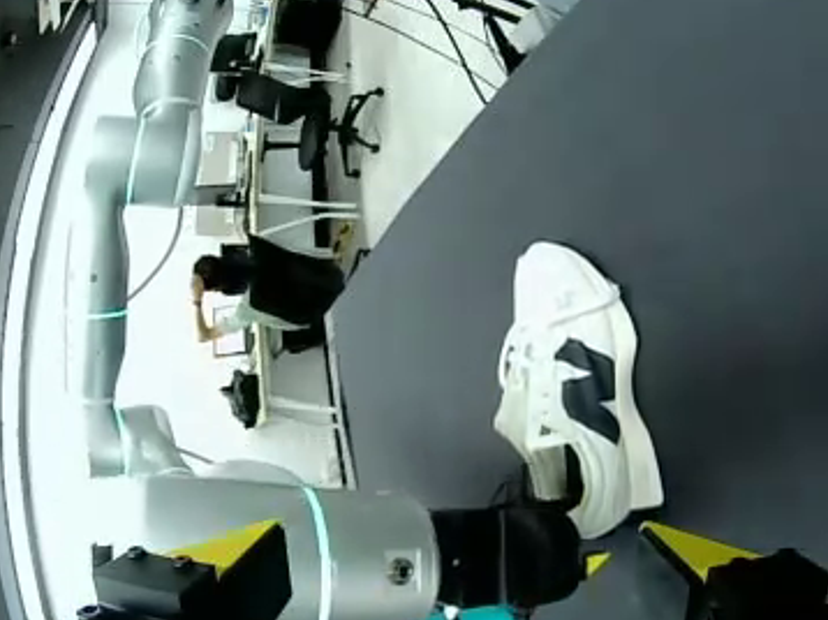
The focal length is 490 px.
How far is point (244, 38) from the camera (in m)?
3.69
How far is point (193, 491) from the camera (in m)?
0.24
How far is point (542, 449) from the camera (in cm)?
41.7
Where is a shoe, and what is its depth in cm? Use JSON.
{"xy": [567, 410], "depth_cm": 40.9}
